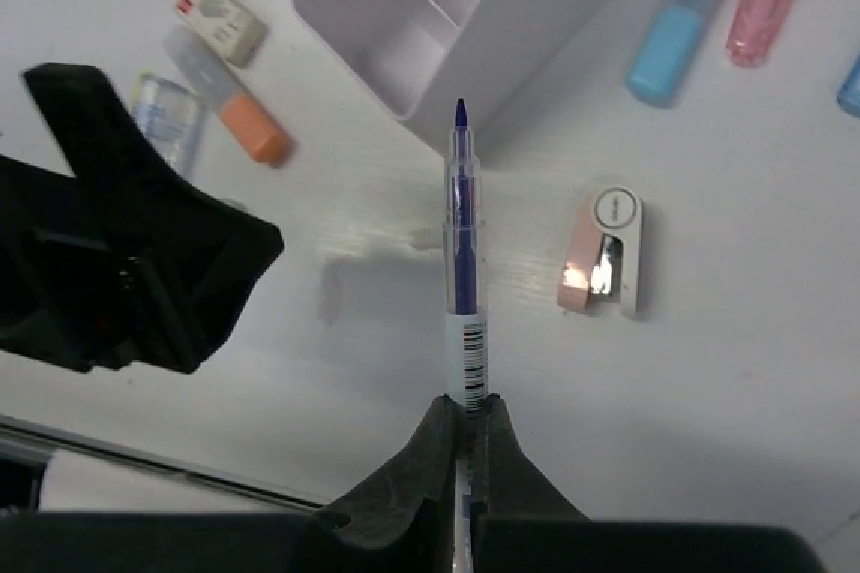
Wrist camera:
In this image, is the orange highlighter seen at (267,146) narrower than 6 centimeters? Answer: Yes.
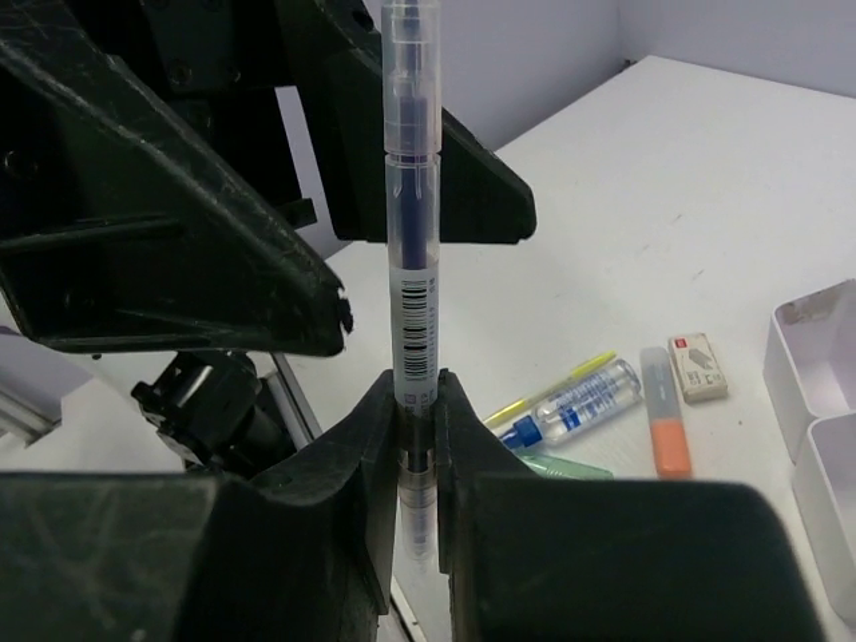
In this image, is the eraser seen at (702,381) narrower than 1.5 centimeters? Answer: No.
